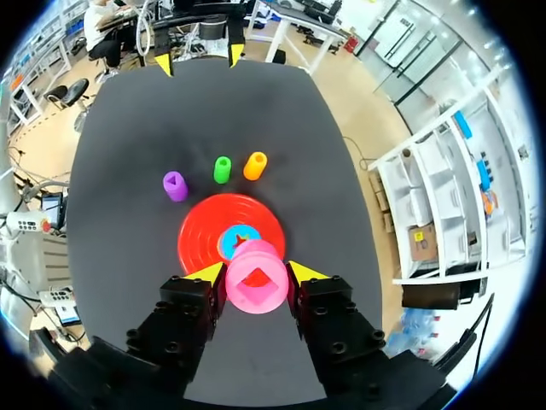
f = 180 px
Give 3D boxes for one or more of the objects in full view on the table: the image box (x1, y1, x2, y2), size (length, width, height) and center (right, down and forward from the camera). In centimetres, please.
purple cylinder: [163, 171, 188, 202]; [3.4, 3.1, 5.3]; [-15.0, -2.6, 25.3] cm
green cylinder: [213, 156, 231, 184]; [2.8, 2.4, 5.2]; [-8.4, -5.4, 28.3] cm
orange cylinder: [243, 152, 267, 181]; [3.1, 2.9, 5.3]; [-3.3, -6.3, 30.2] cm

